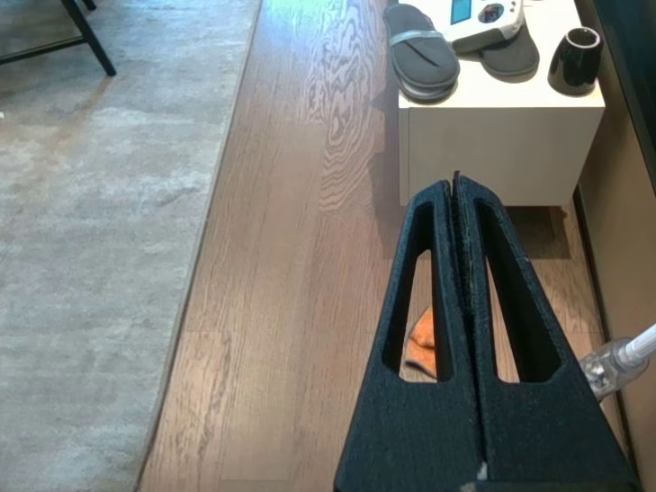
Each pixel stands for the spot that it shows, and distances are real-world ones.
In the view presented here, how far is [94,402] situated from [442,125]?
883 millimetres

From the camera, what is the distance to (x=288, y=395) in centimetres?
120.0

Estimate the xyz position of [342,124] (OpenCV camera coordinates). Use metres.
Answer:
(0.042, -0.343, 1.617)

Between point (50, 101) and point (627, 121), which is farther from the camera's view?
point (50, 101)

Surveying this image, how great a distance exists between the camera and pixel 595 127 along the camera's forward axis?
1.059 metres

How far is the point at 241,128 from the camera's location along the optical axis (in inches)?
64.50

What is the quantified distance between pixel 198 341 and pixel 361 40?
1076 mm

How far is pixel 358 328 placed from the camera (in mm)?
1266

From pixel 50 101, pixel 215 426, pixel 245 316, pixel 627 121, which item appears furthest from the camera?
pixel 50 101

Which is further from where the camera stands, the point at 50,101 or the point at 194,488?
the point at 50,101

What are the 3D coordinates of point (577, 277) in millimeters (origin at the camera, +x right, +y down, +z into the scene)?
(574, 73, 1275)

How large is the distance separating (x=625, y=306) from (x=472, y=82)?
520 millimetres

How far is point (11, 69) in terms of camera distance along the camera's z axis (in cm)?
185.4

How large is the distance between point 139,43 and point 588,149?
4.694 feet

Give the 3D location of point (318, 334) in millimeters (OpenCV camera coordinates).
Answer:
(-18, 188, 1269)

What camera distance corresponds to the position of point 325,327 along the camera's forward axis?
4.183 feet

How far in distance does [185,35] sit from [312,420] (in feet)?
4.333

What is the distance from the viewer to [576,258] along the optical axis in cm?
130.2

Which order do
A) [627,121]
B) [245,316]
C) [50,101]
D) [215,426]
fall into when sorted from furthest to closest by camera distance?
[50,101]
[245,316]
[215,426]
[627,121]

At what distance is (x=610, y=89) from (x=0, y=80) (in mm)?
1715

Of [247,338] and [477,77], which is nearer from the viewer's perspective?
[477,77]

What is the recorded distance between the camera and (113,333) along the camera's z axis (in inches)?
51.92

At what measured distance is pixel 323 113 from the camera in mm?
1646
